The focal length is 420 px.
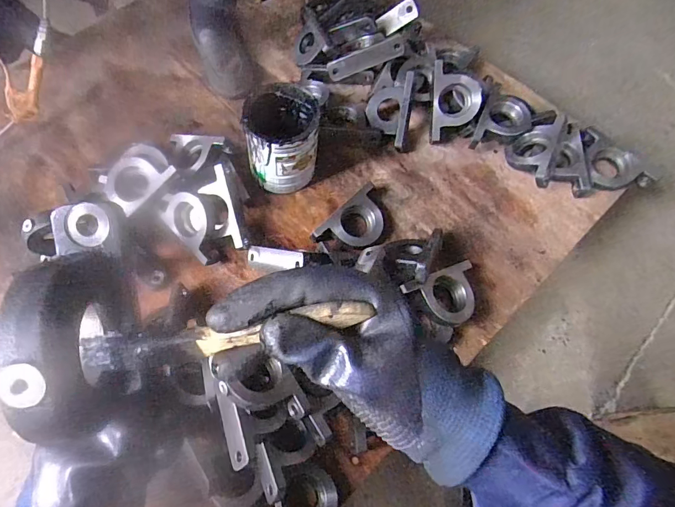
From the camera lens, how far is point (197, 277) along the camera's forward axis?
0.706 m

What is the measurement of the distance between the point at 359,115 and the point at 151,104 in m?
0.437

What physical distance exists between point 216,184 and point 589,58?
38.74 inches

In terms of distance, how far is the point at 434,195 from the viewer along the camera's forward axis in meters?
0.828

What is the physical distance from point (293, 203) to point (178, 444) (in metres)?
0.448

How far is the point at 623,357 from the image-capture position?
0.845 m

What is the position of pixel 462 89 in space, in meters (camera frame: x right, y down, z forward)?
(0.232, -0.308, 0.828)

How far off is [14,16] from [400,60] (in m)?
0.763

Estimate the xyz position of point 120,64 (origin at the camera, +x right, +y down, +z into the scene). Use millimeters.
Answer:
(-477, -414, 883)

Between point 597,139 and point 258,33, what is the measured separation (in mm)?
729

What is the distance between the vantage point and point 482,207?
32.25 inches

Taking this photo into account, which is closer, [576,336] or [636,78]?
[576,336]

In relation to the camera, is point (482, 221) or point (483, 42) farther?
point (483, 42)

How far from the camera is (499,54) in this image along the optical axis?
1.152 metres

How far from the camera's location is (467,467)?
231mm

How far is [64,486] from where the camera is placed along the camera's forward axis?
0.220 meters

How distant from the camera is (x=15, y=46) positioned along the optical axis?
788mm

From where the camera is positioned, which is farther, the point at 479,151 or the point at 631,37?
the point at 631,37

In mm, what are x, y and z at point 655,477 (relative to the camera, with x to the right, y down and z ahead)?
(178, 127, 261)

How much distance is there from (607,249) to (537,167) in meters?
0.237

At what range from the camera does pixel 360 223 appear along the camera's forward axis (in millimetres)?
781
